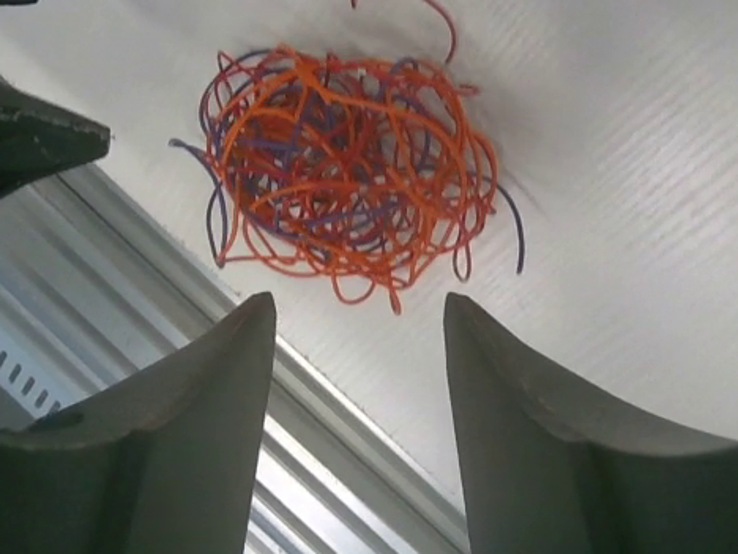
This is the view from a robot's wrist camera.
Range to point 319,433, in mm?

About 315 mm.

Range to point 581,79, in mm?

About 225 mm.

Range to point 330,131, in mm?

About 234 mm.

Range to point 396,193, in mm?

About 241 mm.

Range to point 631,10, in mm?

About 213 mm.

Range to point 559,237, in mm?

About 248 mm.

